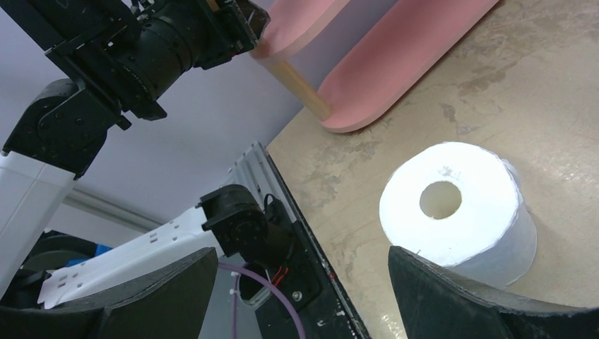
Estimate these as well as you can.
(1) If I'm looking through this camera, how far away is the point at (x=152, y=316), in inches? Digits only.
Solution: 3.2
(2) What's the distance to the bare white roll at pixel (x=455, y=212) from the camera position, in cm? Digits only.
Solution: 24.6
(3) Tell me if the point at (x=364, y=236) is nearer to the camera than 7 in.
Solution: no
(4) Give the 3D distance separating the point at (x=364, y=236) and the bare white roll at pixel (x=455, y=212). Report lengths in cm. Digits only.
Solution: 17.8
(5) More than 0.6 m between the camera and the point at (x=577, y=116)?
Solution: no
